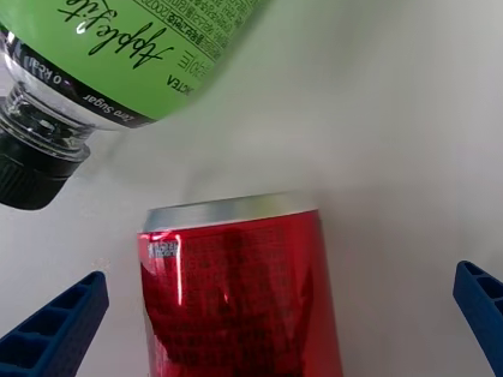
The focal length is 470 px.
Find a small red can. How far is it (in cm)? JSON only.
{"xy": [250, 365], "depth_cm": 10.9}
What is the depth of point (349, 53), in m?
0.162
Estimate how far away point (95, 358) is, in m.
0.173
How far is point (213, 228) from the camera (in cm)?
11.2
